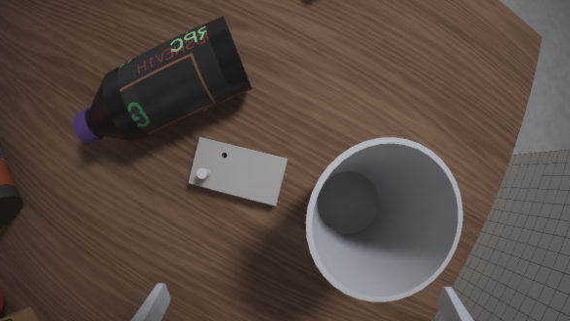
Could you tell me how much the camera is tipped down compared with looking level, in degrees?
Around 87 deg
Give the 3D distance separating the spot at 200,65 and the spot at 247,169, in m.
Around 0.09 m
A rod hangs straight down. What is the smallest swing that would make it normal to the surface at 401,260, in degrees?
Around 83 deg
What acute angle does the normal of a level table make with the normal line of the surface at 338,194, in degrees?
Around 0 deg
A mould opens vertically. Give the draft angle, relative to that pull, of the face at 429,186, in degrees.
Around 7 deg
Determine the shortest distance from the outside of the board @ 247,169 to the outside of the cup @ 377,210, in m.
Around 0.03 m
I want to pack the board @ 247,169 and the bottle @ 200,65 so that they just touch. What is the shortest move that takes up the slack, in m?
Around 0.02 m
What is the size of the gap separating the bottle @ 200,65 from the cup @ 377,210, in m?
Around 0.09 m
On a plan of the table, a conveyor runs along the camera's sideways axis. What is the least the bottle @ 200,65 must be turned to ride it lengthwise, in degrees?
Around 22 deg
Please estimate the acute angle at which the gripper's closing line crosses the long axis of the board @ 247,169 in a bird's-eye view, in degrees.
Around 13 deg
